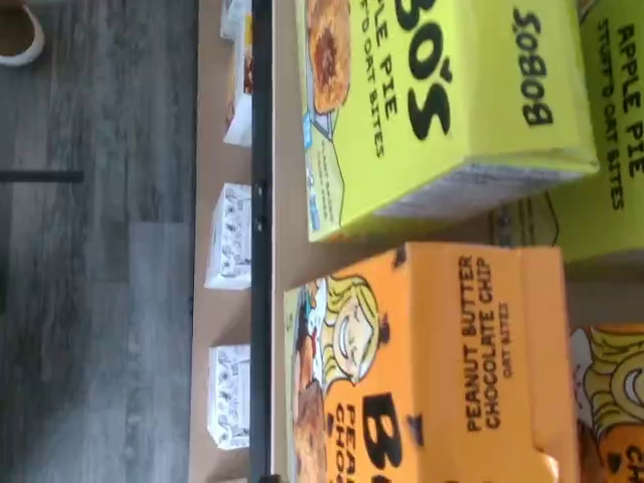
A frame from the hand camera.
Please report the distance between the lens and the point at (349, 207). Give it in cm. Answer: 25.9 centimeters.
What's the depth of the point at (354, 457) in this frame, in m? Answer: 0.193 meters.
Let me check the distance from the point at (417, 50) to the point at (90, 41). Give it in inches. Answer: 38.5 inches.
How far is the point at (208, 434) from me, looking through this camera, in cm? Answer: 89.9 centimeters.
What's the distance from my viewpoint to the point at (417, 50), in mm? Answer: 200 millimeters.
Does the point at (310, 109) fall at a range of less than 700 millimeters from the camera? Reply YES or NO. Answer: YES.
